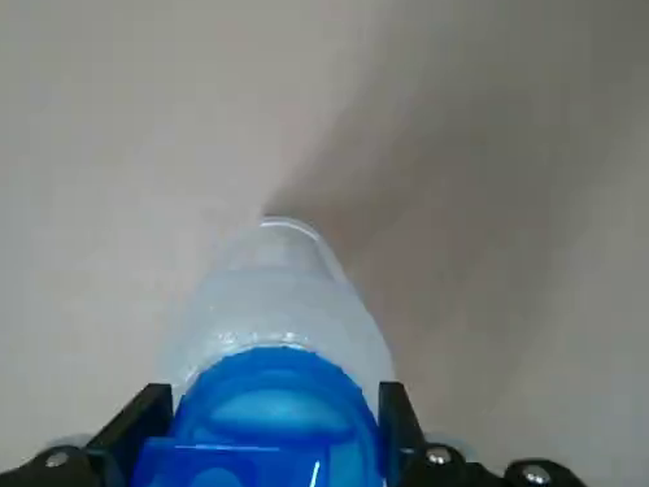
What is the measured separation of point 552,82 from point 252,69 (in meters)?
0.22

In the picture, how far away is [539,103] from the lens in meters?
0.37

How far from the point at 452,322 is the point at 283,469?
11.83 inches

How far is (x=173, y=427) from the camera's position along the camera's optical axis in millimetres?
139

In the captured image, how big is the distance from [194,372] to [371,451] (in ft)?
0.19

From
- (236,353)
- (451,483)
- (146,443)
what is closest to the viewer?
(451,483)

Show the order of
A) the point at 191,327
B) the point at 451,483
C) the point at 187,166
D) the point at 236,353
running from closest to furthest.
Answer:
1. the point at 451,483
2. the point at 236,353
3. the point at 191,327
4. the point at 187,166

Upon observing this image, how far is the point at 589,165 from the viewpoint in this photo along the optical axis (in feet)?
1.25

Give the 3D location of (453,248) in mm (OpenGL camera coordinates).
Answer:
(100, -4, -397)

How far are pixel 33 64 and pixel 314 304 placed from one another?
0.28 meters

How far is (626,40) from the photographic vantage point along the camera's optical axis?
369 millimetres

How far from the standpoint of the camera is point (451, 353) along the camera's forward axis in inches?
16.28

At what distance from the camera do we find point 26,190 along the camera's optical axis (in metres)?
0.36

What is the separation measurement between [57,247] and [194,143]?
0.442 feet

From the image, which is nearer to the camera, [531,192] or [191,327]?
[191,327]

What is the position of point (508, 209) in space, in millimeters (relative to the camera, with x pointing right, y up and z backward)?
(139, 26, -387)

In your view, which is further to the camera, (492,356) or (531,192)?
(492,356)

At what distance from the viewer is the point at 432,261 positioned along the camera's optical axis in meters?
0.40

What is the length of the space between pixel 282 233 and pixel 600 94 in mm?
253

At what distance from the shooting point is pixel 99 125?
0.35 meters

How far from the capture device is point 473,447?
0.43 meters

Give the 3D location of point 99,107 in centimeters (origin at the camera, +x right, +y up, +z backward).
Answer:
(-15.9, 9.6, -34.5)

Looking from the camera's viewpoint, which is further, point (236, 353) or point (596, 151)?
point (596, 151)
